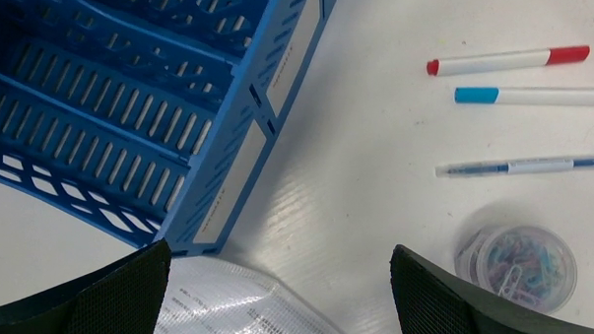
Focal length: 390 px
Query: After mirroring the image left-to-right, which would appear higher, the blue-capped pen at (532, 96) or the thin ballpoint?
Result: The blue-capped pen
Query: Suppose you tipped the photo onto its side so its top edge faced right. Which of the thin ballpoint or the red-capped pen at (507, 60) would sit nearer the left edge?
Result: The thin ballpoint
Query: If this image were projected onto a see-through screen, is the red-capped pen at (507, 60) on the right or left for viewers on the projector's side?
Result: Right
